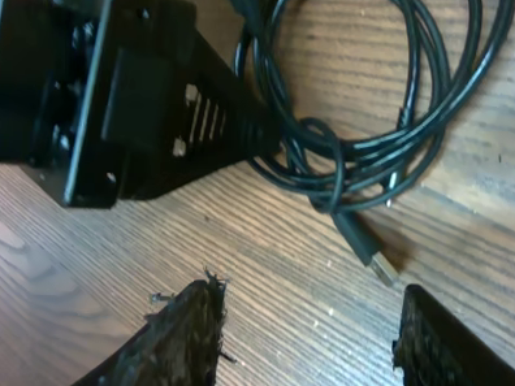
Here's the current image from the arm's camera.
With the gripper as reference, the silver-tipped plug at (367, 247) sits to the right.
The gripper's remaining advance to be level with the silver-tipped plug at (367, 247) is 3 inches.
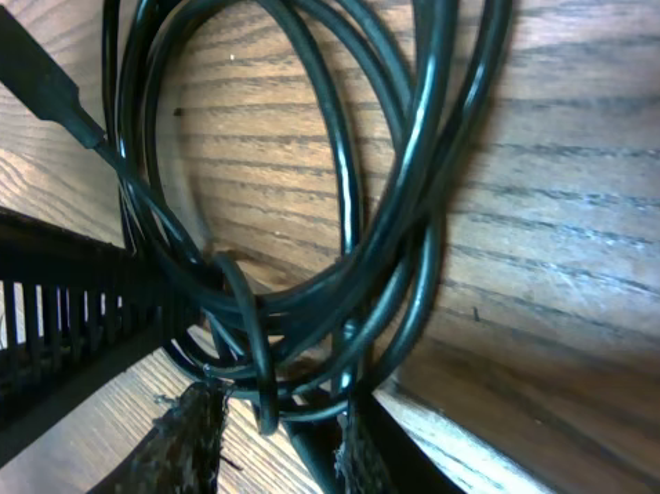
With the gripper as reference, the flat plug at (15, 66) sits to the left.
The gripper's remaining advance to be level with the flat plug at (15, 66) is 2 inches.
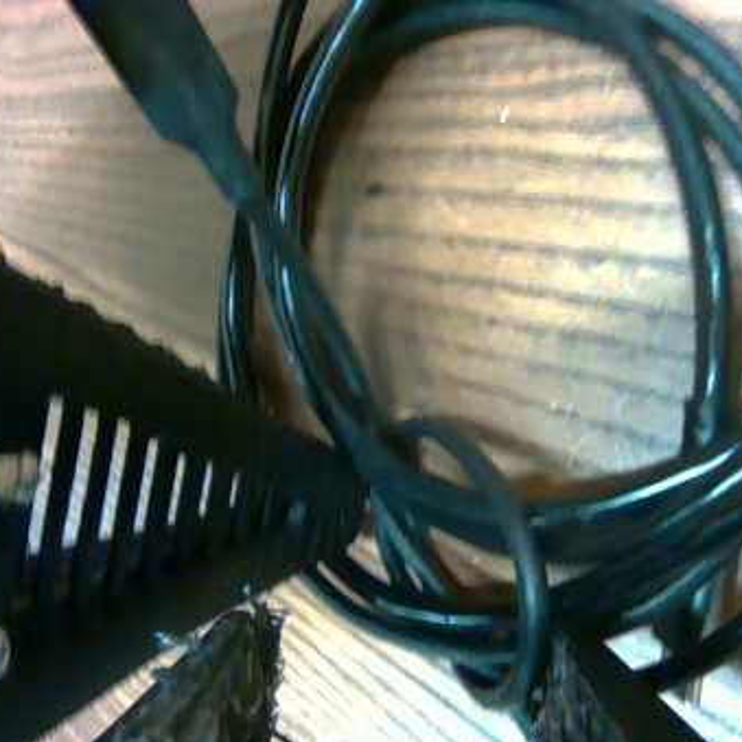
With the gripper as reference, the coil at (664, 329) sits to the right.
